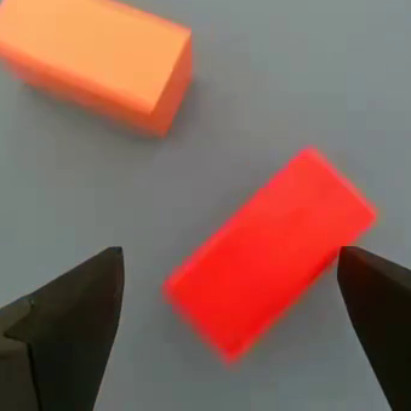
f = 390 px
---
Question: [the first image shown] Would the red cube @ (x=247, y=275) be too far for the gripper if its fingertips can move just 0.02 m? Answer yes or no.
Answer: no

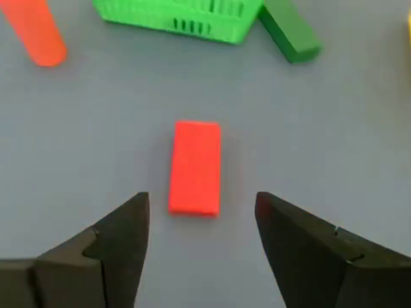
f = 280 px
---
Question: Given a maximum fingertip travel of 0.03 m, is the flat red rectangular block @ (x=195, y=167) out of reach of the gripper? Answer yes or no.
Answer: yes

